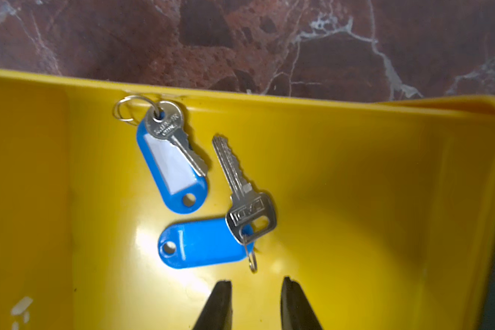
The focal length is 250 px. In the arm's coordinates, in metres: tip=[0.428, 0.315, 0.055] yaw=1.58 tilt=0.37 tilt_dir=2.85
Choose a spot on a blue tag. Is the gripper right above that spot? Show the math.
Blue tag: pixel (197, 243)
Where the gripper would land: (249, 244)
Error right in the picture ≈ -0.027 m
Error up in the picture ≈ 0.001 m
Picture right, in the arm's axes = (cos(yaw), sin(yaw)) = (cos(1.58), sin(1.58)) = (-0.009, 1.000)
Picture up, in the arm's axes = (-sin(yaw), cos(yaw)) = (-1.000, -0.009)
Move = error right * picture right + error up * picture up = -0.027 * (-0.009, 1.000) + 0.001 * (-1.000, -0.009) = (-0.001, -0.027) m
Target = tip + move = (0.428, 0.315) + (-0.001, -0.027) = (0.427, 0.288) m
Length of the move = sqrt((-0.001)^2 + (-0.027)^2) = 0.027 m
Lined up (within 0.02 m)? 0.027 >= 0.02, so no
